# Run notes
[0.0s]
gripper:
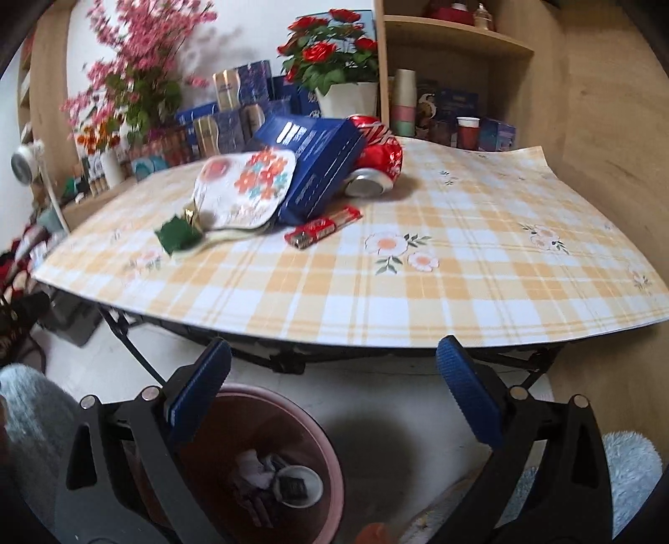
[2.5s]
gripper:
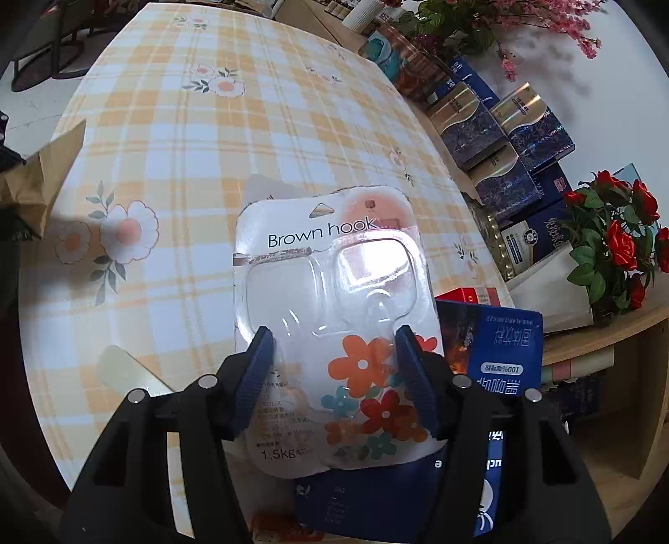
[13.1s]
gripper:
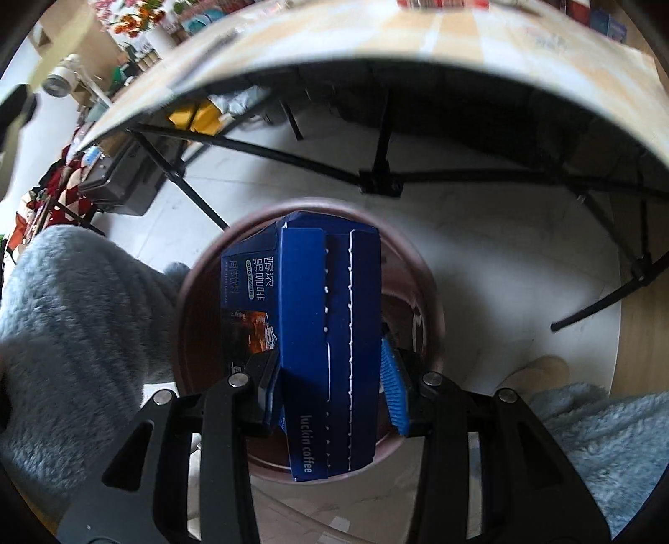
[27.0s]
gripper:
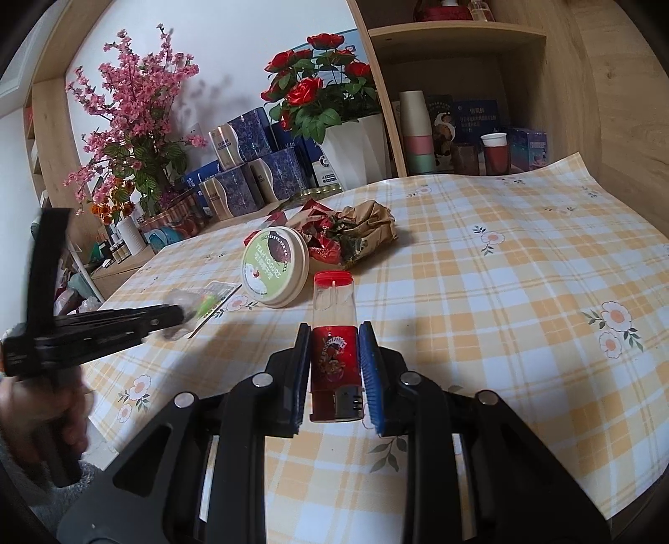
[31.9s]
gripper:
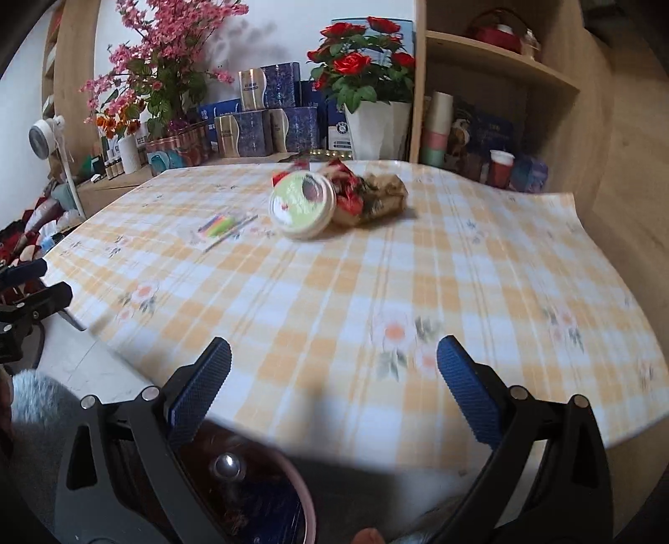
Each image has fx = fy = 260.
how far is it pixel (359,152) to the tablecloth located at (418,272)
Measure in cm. approx. 45.4 centimeters
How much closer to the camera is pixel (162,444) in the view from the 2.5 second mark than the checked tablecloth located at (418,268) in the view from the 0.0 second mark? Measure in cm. 14.8 centimeters
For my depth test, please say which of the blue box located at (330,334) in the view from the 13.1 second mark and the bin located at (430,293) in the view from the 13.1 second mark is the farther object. the bin
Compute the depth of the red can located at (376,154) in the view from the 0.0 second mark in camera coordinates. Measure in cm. approx. 28.9 centimeters
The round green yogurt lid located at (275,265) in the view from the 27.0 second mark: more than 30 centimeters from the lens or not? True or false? false
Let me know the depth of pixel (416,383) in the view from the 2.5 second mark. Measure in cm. approx. 8.8 centimeters
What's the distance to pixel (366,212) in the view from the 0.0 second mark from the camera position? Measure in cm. approx. 28.2 centimeters
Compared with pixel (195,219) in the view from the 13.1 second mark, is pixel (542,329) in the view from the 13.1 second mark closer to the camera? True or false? true
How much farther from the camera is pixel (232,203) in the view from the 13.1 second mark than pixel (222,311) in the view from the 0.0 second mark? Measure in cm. 58.6 centimeters
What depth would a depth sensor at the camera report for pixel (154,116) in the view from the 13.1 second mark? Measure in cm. approx. 13.9 centimeters
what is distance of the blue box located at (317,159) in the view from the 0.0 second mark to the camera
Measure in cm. approx. 23.5 centimeters
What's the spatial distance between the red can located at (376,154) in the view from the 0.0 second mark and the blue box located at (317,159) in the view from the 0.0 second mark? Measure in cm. approx. 9.2 centimeters
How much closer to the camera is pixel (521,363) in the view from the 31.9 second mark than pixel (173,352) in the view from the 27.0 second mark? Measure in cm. 8.1 centimeters
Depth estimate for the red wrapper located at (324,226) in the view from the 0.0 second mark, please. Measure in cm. approx. 24.6 centimeters
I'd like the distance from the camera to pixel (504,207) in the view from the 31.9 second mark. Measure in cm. approx. 43.2 centimeters
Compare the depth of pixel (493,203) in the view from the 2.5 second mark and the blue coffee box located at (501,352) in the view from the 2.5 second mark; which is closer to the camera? the blue coffee box located at (501,352) in the view from the 2.5 second mark
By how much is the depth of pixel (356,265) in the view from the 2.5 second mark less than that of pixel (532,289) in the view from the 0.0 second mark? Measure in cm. 3.3 centimeters
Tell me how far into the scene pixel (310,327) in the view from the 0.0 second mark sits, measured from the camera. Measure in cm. approx. 16.2 centimeters
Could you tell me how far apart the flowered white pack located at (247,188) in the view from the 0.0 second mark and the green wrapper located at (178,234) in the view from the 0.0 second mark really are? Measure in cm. approx. 9.6 centimeters
